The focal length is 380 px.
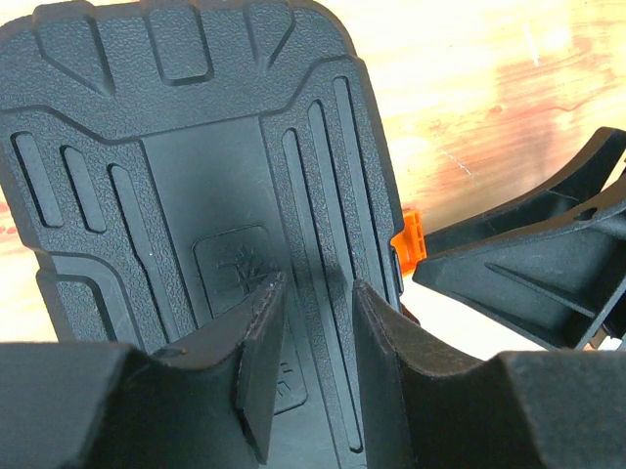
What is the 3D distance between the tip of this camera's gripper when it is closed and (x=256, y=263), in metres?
0.025

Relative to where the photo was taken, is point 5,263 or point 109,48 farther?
point 5,263

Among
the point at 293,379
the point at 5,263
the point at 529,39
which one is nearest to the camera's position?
the point at 293,379

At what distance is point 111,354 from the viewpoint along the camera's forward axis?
0.034 meters

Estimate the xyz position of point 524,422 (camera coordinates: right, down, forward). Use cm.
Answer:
(1.7, 1.5, 3.0)

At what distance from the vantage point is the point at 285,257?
0.483 ft

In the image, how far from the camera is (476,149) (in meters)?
0.241

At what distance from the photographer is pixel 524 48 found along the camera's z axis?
0.789 feet

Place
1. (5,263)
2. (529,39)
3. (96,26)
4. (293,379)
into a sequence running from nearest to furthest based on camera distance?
(96,26) < (293,379) < (5,263) < (529,39)

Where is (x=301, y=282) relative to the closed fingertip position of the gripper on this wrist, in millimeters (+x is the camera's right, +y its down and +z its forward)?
(-6, -1, 2)

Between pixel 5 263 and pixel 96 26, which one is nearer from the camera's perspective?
pixel 96 26

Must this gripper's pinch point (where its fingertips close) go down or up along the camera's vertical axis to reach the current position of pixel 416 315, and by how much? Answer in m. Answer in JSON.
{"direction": "down", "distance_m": 0.031}

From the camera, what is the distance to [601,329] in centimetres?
17.6

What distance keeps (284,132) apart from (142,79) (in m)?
0.050

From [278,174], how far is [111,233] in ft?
0.203

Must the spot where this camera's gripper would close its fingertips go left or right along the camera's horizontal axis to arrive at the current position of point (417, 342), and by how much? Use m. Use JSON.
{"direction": "right", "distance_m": 0.022}

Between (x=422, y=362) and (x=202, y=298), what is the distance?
3.73 inches

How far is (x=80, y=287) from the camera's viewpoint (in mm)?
130

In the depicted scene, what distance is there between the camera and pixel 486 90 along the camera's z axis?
0.237m

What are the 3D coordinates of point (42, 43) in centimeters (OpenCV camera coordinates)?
(-8.7, -6.1, 11.9)

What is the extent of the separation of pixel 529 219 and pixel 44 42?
0.231 meters

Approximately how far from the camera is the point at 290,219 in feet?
0.478

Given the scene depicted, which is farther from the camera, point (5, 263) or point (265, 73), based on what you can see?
point (5, 263)

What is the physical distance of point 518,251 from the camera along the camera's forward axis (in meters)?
0.176

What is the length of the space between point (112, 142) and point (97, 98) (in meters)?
0.015

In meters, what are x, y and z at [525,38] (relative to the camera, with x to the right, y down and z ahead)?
(0.131, -0.127, 0.240)

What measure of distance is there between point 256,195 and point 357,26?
0.426 ft
